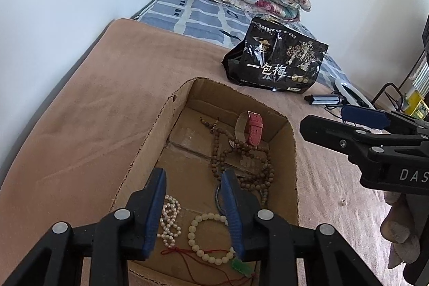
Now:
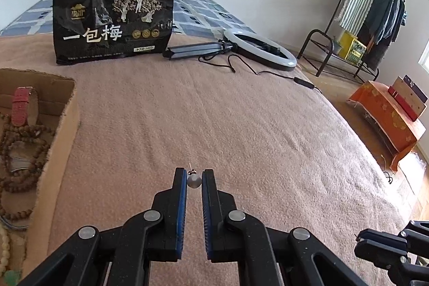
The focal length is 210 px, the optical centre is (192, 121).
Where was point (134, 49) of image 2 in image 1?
[288, 88]
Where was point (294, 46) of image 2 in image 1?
[369, 93]
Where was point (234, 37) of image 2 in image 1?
[343, 89]
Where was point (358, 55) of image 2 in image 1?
[421, 116]
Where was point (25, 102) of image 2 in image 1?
[260, 127]
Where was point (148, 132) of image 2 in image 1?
[309, 163]
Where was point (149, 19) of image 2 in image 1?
[305, 68]
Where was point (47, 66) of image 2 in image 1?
[221, 80]
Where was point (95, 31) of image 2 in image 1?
[270, 66]
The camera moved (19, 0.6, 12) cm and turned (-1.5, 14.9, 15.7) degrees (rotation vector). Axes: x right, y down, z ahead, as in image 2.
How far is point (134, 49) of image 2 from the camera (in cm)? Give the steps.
Same point in image 1: (288, 88)
Lens distortion: too large to triangulate
Depth by eye ≈ 38.7 cm
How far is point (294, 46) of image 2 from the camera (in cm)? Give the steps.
Same point in image 1: (369, 93)
Lens distortion: too large to triangulate
Depth by eye ≈ 201.1 cm
